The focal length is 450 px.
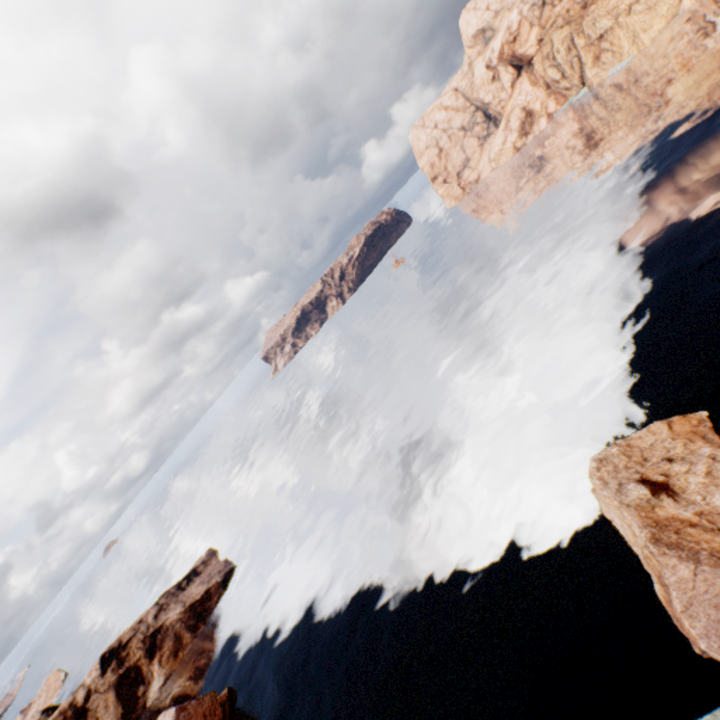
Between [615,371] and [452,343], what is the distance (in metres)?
33.3

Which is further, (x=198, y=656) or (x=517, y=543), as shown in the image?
(x=198, y=656)

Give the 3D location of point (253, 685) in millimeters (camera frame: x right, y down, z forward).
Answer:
(-11491, 35229, 51026)

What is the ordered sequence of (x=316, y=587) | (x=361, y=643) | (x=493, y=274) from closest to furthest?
(x=361, y=643) < (x=316, y=587) < (x=493, y=274)

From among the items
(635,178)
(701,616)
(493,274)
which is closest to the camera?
(701,616)

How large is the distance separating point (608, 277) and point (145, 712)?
8758cm

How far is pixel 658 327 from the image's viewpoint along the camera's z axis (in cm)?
3720

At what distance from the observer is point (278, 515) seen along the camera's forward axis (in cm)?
8111

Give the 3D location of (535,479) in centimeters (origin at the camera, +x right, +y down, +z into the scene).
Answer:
(1448, 967, 3727)

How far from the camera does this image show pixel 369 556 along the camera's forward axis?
162 ft

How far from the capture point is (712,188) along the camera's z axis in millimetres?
43576

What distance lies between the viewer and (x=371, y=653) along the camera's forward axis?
39.5 metres

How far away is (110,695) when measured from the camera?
70.4 metres

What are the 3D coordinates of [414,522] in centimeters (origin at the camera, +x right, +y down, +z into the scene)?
(570, 1648, 4680)

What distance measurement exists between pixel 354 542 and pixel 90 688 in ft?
169

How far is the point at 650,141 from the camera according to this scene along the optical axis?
2435 inches

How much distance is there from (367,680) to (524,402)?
1102 inches

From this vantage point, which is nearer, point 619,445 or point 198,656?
point 619,445

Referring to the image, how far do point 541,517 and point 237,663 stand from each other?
44376 millimetres

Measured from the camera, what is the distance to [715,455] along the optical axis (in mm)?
26524

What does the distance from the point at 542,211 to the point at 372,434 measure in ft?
161

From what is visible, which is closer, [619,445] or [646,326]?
[619,445]

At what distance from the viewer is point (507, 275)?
70809 mm
